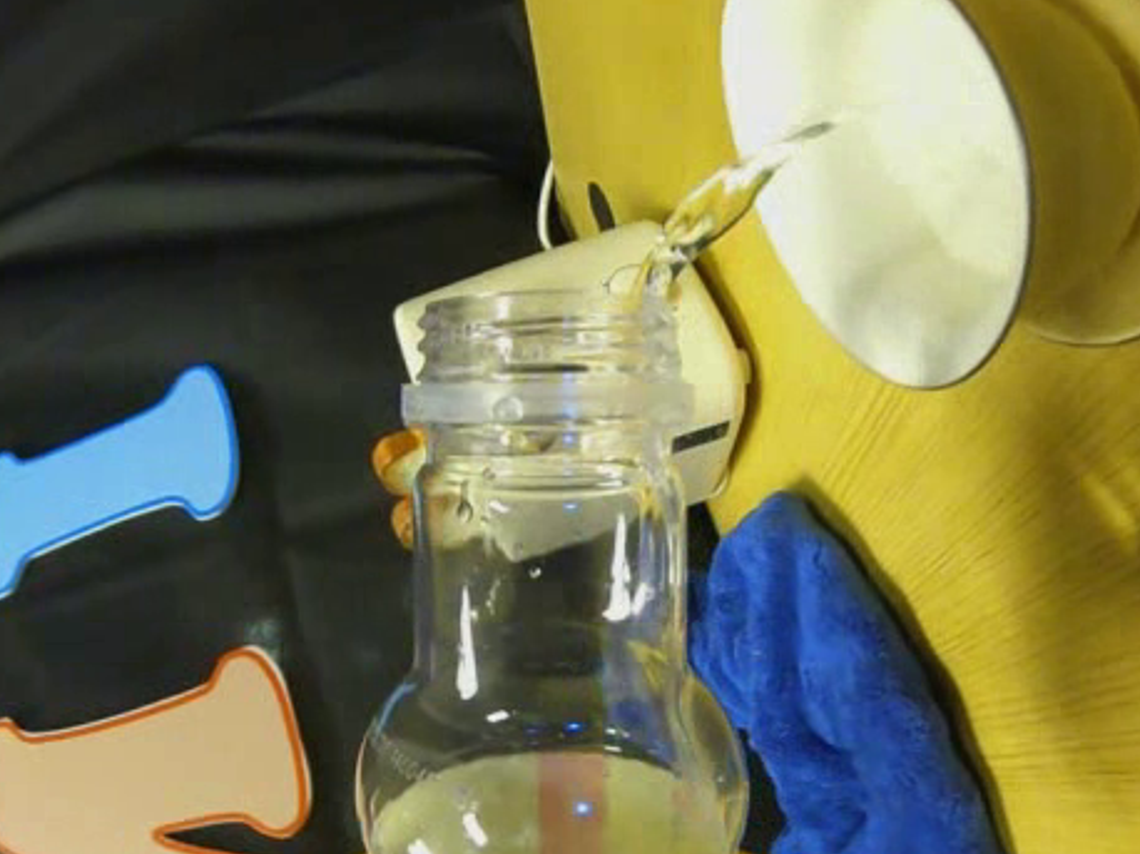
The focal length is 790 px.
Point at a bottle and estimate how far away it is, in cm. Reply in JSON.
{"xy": [546, 780], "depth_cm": 9.9}
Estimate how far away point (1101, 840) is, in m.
0.19
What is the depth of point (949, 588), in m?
0.26
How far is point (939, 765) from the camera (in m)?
0.26
